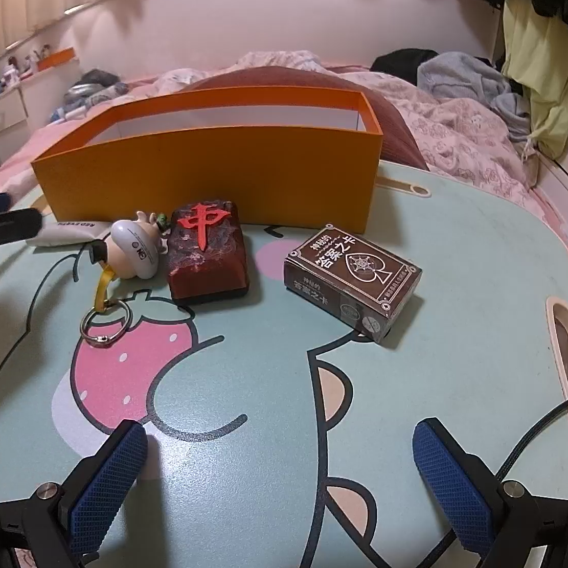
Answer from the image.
The real width of the card box located at (352, 280) is roughly 5.5 cm.
The real-world distance between the orange box located at (209, 171) and the mahjong block located at (209, 252) is approximately 5.9 cm.
Of the two, the card box located at (352, 280) and the orange box located at (209, 171), the farther is the orange box.
The distance between the lens and the figurine keychain is 14.1 cm.
